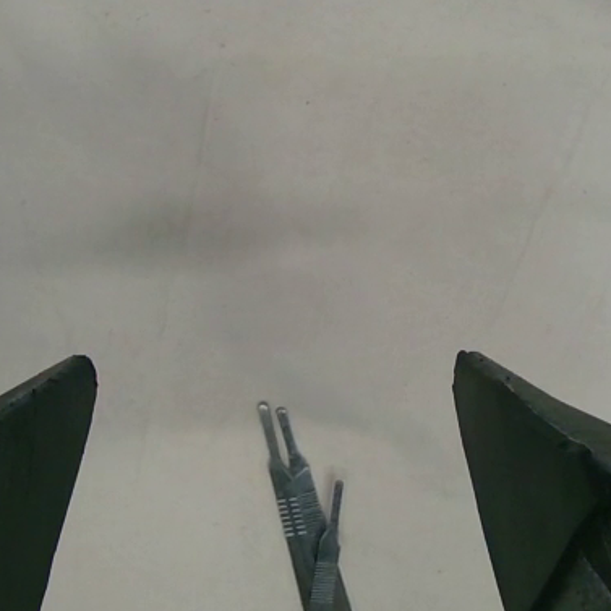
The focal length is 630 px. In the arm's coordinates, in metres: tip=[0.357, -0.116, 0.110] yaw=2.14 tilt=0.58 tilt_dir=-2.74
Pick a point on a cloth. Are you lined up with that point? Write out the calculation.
Cloth: at (193, 127)
Spot straight below the gripper: (257, 256)
Offset right in the picture ≈ -0.021 m
Offset up in the picture ≈ 0.048 m
Picture right, in the arm's axes = (cos(yaw), sin(yaw)) = (cos(2.14), sin(2.14)) = (-0.539, 0.842)
Picture up, in the arm's axes = (-sin(yaw), cos(yaw)) = (-0.842, -0.539)
Move = offset right · picture right + offset up · picture up = -0.021 · (-0.539, 0.842) + 0.048 · (-0.842, -0.539) = (-0.029, -0.044) m
Goal = tip + move = (0.357, -0.116) + (-0.029, -0.044) = (0.328, -0.160) m
Distance to move = √((-0.029)² + (-0.044)²) = 0.053 m
Lined up (within 0.02 m)? 0.053 ≥ 0.02, so no
